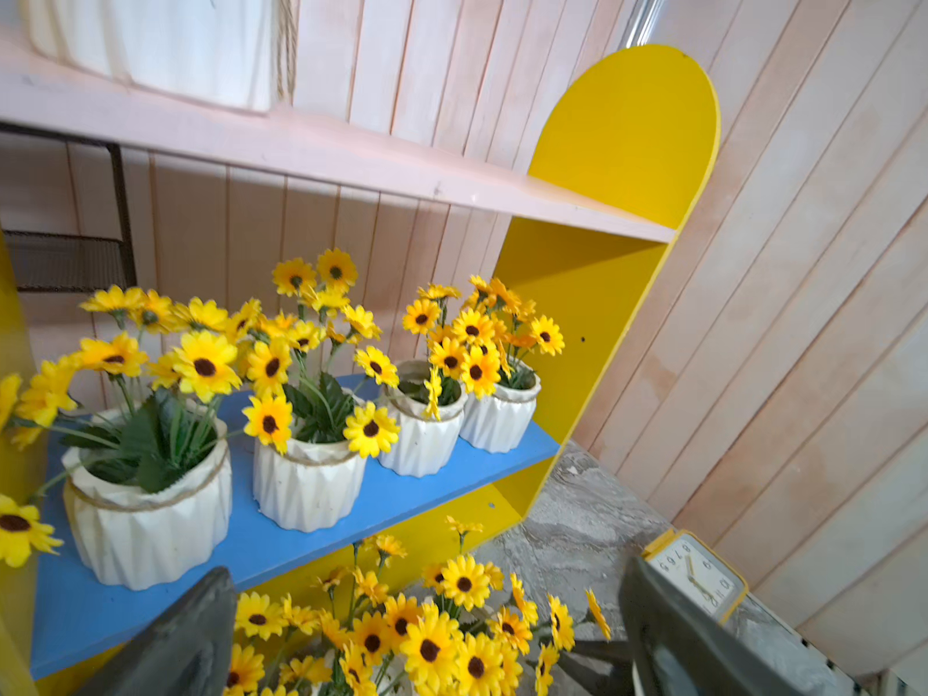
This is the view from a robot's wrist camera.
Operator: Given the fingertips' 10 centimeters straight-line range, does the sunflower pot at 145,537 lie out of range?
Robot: Yes
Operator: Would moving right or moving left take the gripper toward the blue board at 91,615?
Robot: Left
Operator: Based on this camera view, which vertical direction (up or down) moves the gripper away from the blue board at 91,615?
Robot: Up
